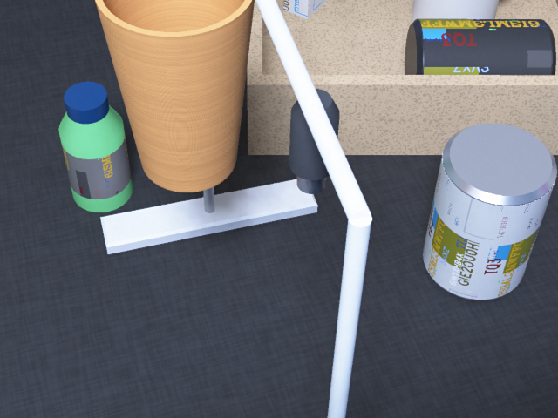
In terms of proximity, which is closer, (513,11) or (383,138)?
(383,138)

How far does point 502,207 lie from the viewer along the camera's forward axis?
0.610 m

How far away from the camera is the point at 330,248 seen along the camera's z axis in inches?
28.32

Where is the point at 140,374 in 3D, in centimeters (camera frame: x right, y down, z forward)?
(-9.2, 11.0, 64.7)

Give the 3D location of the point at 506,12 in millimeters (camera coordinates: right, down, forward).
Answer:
(211, -183, 903)

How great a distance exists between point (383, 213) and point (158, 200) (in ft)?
0.568

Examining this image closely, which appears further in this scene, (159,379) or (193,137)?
(159,379)

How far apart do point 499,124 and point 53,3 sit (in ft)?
1.512

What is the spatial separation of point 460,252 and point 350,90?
157mm

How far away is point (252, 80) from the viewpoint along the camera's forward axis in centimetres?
72.8

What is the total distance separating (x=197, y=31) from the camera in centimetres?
40.7

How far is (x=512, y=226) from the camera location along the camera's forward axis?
2.052ft

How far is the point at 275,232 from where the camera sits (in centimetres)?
72.9

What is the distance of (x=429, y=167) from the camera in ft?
2.543

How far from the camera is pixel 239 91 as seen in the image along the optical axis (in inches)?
18.05

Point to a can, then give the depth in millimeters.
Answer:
(487, 210), 615 millimeters

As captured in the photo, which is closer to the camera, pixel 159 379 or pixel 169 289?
pixel 159 379

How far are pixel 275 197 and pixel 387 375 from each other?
0.546ft
